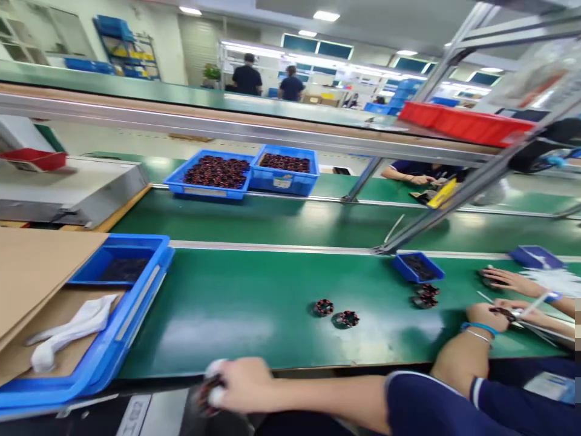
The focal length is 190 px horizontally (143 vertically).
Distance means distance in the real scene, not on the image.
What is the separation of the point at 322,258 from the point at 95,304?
2.038 feet

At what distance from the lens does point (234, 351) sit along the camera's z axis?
40.1 cm

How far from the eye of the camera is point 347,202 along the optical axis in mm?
1094

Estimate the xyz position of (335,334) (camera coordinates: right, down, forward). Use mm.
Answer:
(120, 419, 517)

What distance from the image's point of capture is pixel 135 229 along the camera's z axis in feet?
2.132

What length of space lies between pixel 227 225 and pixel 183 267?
30.5 centimetres

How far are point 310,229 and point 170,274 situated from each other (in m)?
0.586

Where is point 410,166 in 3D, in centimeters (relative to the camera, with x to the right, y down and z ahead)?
(89.4, -50.7, 151.9)

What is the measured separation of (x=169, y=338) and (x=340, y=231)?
2.542 feet

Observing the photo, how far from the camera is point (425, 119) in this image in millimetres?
599

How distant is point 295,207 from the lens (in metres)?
1.009

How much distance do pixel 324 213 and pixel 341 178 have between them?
2.816 feet

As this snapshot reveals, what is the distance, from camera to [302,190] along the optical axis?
3.392 feet

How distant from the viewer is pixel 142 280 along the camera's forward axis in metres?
0.380

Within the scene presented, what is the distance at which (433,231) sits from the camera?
1248mm

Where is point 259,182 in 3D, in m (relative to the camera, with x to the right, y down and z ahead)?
(-0.167, -0.248, 0.998)

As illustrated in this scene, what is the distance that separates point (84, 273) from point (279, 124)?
0.594 m

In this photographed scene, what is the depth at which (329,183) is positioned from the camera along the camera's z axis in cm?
163.6
